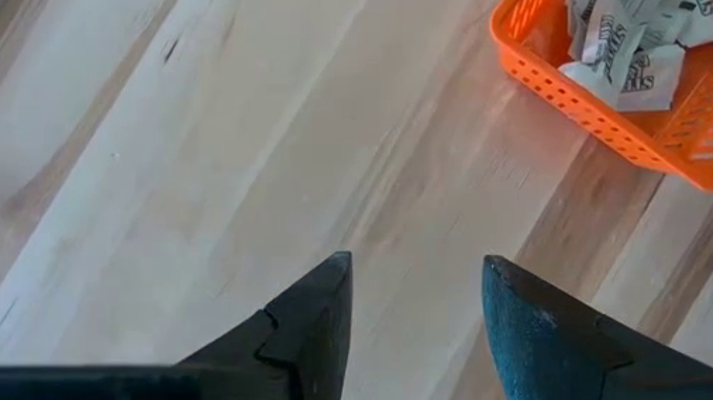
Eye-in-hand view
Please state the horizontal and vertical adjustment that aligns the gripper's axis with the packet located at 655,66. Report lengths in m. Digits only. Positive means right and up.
(0.123, 0.041)
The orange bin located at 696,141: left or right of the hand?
right
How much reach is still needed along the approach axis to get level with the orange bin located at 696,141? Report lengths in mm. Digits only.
105
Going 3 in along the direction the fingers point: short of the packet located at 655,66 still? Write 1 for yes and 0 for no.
1
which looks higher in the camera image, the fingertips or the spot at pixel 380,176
the spot at pixel 380,176
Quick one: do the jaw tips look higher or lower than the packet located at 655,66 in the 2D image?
lower
